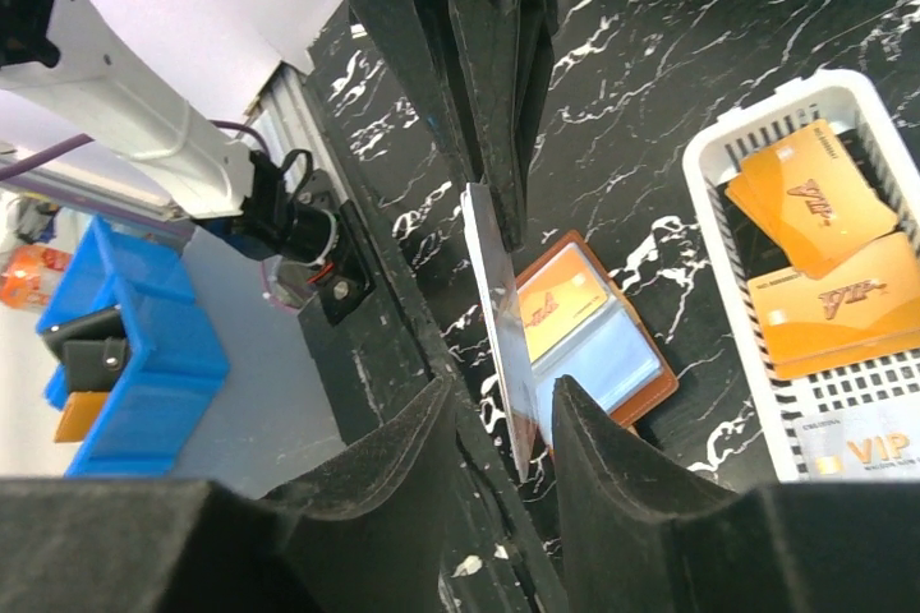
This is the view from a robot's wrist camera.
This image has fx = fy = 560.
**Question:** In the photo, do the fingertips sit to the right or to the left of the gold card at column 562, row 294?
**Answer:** Left.

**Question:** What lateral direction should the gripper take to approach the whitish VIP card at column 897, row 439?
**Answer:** Right.

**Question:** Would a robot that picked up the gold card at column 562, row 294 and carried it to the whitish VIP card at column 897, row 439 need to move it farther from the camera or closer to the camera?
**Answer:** Closer.

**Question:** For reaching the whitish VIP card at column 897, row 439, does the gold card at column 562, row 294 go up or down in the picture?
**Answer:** Down.

